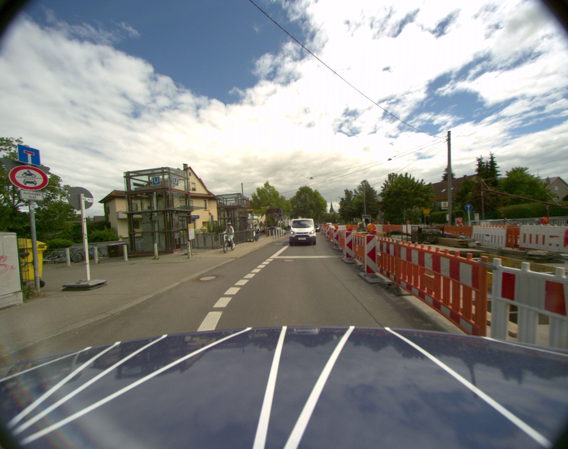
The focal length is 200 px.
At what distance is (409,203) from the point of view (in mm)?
36209

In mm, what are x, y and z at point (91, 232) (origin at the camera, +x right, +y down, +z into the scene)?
(-27994, 897, 28916)

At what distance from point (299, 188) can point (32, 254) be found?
152 ft

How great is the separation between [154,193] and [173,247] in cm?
324

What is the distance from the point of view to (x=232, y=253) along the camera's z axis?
1133 centimetres

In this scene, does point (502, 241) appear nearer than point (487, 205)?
Yes

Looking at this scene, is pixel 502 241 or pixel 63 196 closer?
pixel 63 196

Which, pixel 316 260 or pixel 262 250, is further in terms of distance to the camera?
pixel 262 250

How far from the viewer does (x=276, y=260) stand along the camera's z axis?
9.26m

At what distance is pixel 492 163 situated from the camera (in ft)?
86.0

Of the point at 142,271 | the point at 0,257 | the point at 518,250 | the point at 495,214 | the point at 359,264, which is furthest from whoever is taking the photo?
the point at 495,214

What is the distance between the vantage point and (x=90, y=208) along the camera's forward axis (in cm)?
556

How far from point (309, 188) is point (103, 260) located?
133ft

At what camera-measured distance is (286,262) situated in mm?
8951

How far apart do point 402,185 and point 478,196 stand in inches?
544

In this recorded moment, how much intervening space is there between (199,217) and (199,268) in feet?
89.8

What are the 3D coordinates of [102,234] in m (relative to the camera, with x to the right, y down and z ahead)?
(-23.93, 0.98, 26.13)

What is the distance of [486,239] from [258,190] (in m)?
38.0

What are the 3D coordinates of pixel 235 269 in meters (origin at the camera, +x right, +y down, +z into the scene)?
(-1.88, 1.64, 7.62)

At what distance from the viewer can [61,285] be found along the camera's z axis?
21.5 feet

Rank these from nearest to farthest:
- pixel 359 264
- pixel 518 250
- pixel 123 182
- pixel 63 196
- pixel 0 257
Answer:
1. pixel 0 257
2. pixel 63 196
3. pixel 359 264
4. pixel 518 250
5. pixel 123 182

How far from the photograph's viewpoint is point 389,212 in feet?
146

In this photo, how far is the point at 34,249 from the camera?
567 cm
